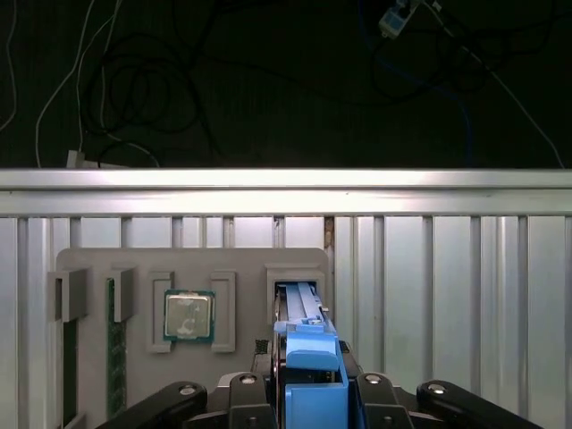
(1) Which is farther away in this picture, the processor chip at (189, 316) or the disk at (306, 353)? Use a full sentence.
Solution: Of the processor chip at (189, 316) and the disk at (306, 353), the more remote from the camera is the processor chip.
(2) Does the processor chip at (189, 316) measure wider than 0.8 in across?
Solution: Yes
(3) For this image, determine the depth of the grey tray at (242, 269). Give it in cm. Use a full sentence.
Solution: Along the camera's viewing axis, the grey tray at (242, 269) is 26.9 cm out.
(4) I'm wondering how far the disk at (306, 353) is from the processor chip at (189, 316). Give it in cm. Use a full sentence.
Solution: The direct distance between the processor chip at (189, 316) and the disk at (306, 353) works out to 15.9 cm.
